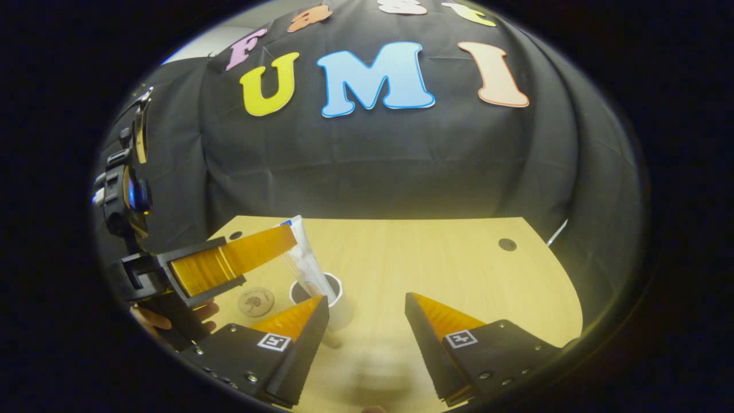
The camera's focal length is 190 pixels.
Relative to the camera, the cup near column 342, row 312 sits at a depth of 235 mm.
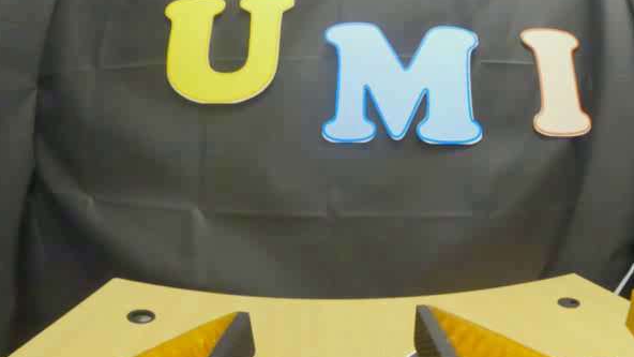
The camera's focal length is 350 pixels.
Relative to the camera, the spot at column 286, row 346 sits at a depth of 525 mm.
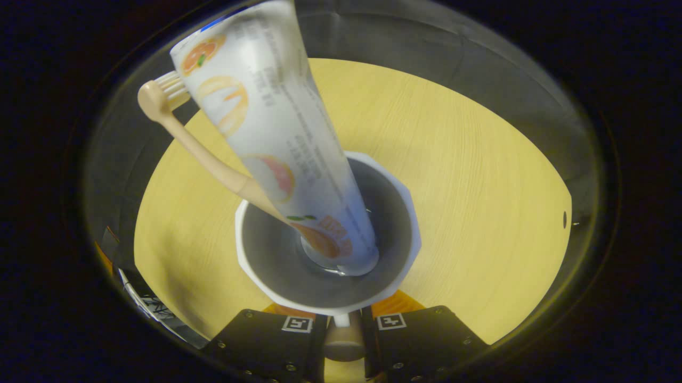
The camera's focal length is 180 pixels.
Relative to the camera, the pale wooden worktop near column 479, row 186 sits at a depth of 157 mm.
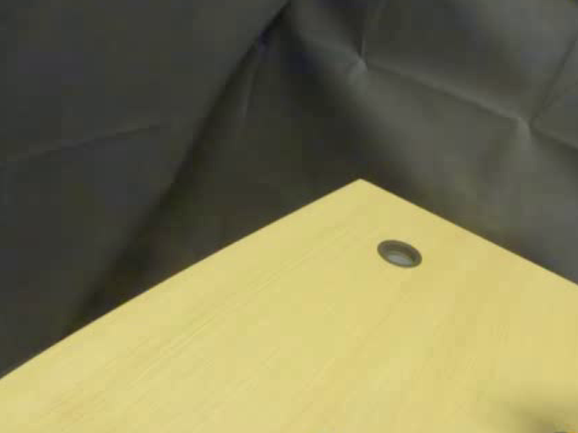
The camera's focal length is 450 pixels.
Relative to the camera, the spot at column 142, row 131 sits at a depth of 806 mm.
